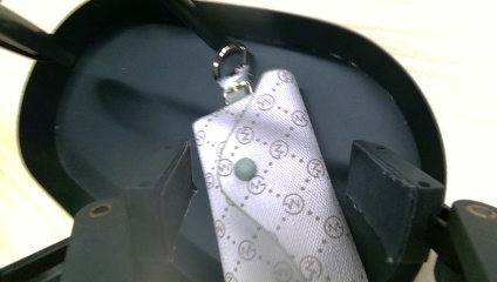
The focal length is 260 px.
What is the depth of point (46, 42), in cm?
17.8
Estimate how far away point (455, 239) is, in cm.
5.7
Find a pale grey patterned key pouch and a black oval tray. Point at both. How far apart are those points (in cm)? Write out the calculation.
Pale grey patterned key pouch: pixel (276, 206), depth ~ 10.8 cm
Black oval tray: pixel (75, 111), depth ~ 22.5 cm
Gap in the image plane ~ 17.4 cm
Depth gap = 22.5 - 10.8 = 11.7 cm
Total distance = sqrt(gap in the image plane**2 + depth gap**2) = sqrt(17.4**2 + 11.7**2) = 21.0 cm
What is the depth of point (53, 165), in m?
0.206
